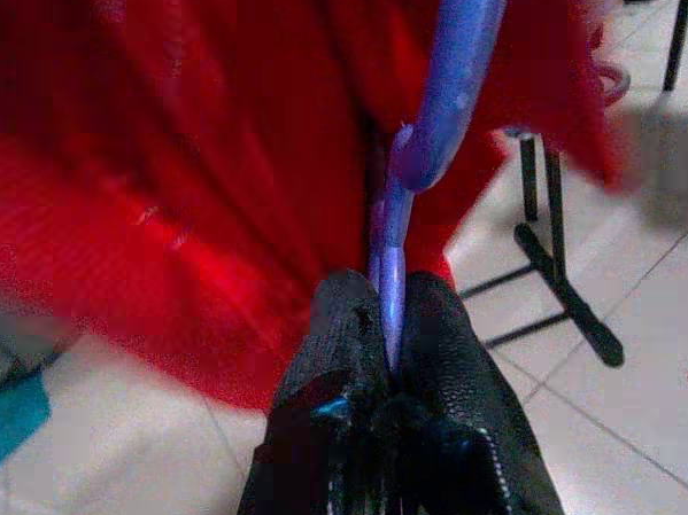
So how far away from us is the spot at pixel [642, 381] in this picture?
approximately 74.4 centimetres
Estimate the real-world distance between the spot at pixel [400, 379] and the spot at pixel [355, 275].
approximately 2.0 centimetres
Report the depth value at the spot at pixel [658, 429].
approximately 69.4 centimetres
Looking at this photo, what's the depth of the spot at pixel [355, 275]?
approximately 8.2 centimetres
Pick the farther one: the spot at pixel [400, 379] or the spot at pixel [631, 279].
the spot at pixel [631, 279]
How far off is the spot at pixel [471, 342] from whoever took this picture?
approximately 6.9 centimetres
